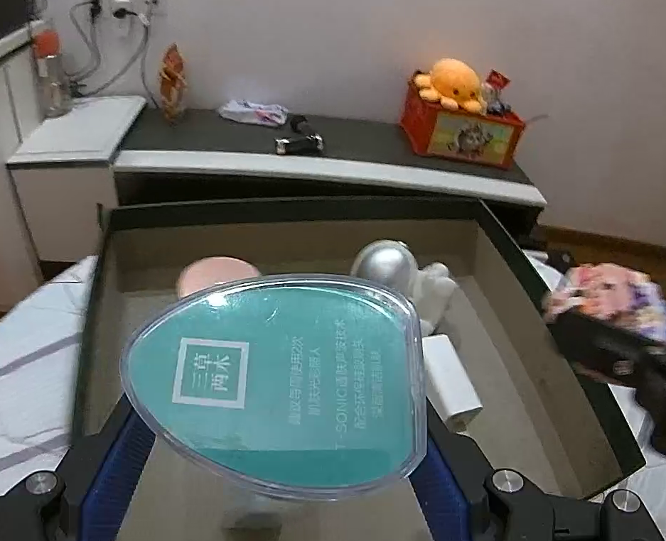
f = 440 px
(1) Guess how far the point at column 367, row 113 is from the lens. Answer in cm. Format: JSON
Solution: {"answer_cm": 132.7}
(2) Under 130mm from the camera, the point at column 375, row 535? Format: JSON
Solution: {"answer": false}
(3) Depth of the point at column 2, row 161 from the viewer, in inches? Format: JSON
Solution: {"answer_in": 33.1}
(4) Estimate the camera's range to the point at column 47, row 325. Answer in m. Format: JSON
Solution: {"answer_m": 0.240}
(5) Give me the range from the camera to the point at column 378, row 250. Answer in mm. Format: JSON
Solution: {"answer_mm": 282}
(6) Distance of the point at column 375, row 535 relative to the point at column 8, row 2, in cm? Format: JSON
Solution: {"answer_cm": 132.9}
